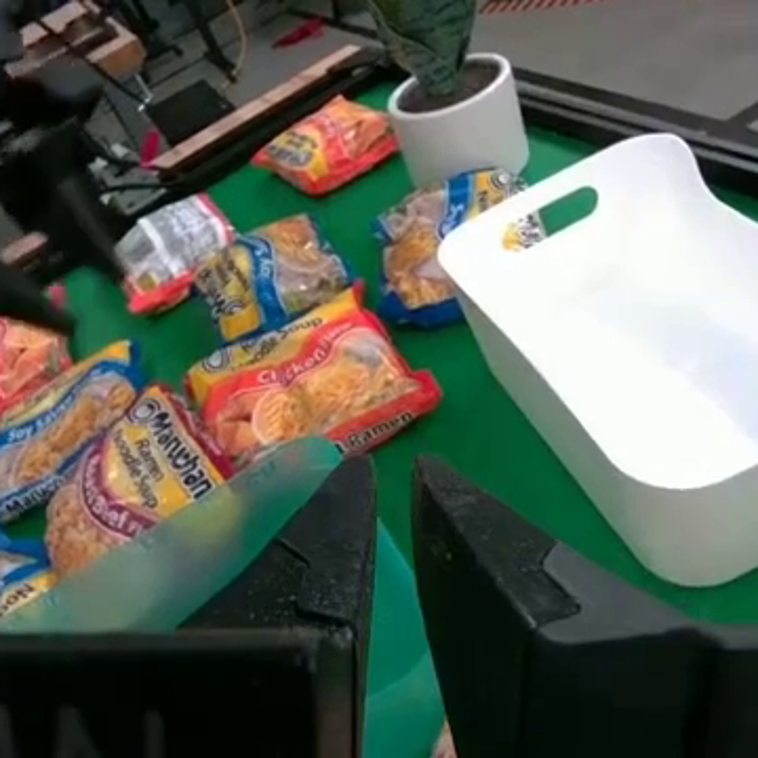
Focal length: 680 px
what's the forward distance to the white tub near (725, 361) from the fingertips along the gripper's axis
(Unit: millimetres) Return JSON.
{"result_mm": 207}

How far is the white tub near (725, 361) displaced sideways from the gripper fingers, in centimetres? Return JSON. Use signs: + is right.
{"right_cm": 17.4}

